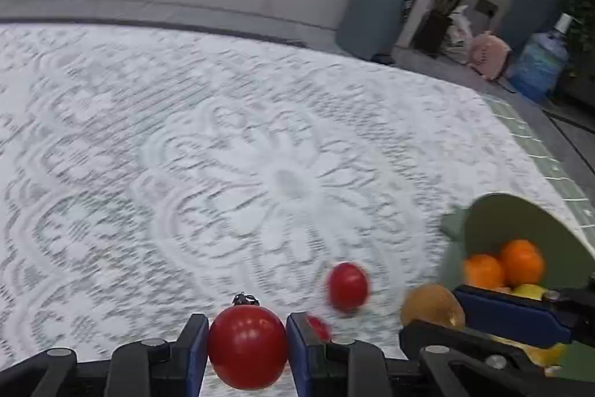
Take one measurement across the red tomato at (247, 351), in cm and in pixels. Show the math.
True span ~ 3.2 cm
Opposite edges: (247, 302), (247, 389)
Apparent span = 389 - 302 = 87 px
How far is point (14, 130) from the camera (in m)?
0.328
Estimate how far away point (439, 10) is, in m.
1.840
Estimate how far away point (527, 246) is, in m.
0.315
